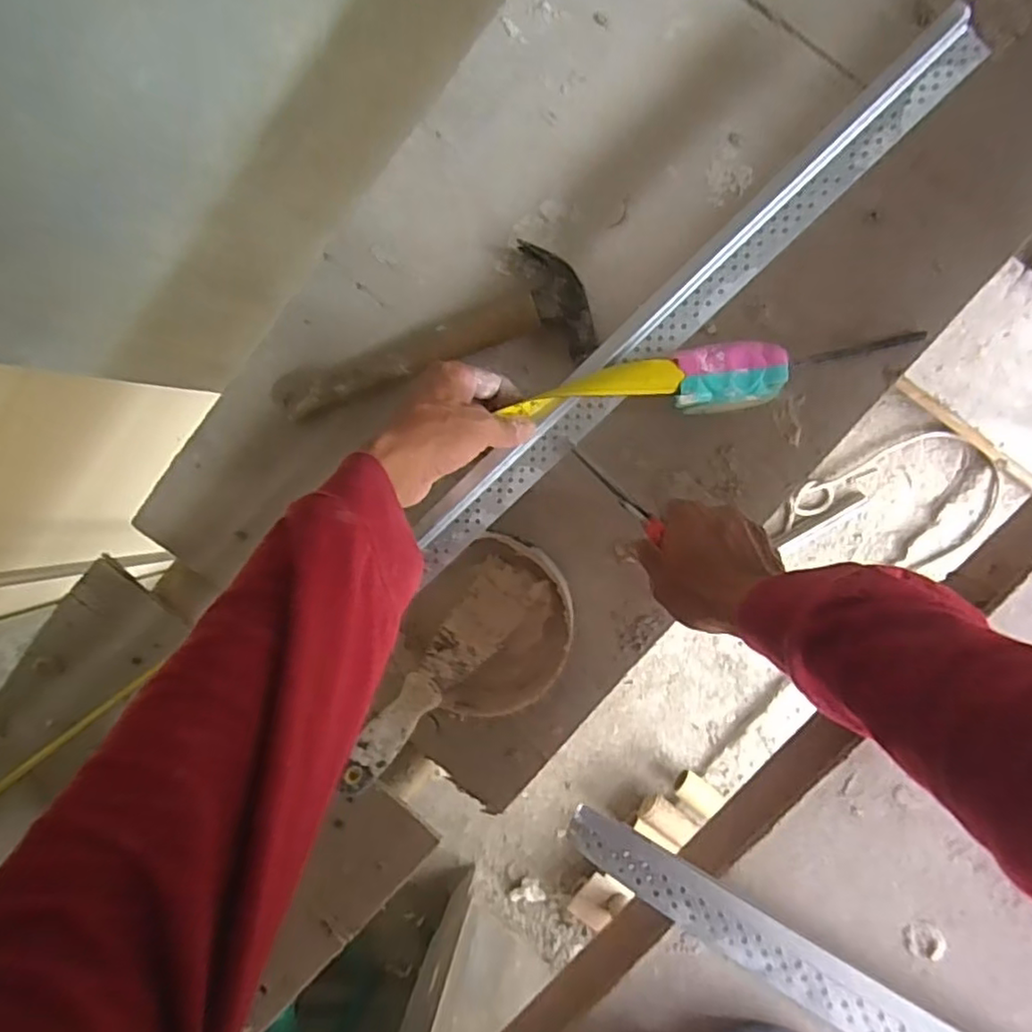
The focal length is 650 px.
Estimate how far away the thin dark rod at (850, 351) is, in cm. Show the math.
Edges: (793, 366), (927, 333)
Physical size parallel to the image plane ≈ 10.1 cm
Size in pixels = √((927 − 793)² + (366 − 333)²) = 138 px
Distance = focal length × physical size / size in pixels = 650 × 10.1 / 138 = 47.6 cm
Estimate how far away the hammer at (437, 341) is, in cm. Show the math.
Edges: (277, 381), (592, 315)
Physical size parallel to the image plane ≈ 25.6 cm
Size in pixels = √((592 − 277)² + (381 − 315)²) = 322 px
Distance = focal length × physical size / size in pixels = 650 × 25.6 / 322 = 51.7 cm
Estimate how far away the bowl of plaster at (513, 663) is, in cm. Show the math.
Edges: (487, 532), (487, 719)
Physical size parallel to the image plane ≈ 15.1 cm
Size in pixels = 719 − 532 = 187 px
Distance = focal length × physical size / size in pixels = 650 × 15.1 / 187 = 52.5 cm
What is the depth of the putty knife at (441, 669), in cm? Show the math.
Edges: (521, 558), (353, 797)
Physical size parallel to the image plane ≈ 22.6 cm
Size in pixels = √((521 − 353)² + (797 − 558)²) = 292 px
Distance = focal length × physical size / size in pixels = 650 × 22.6 / 292 = 50.3 cm
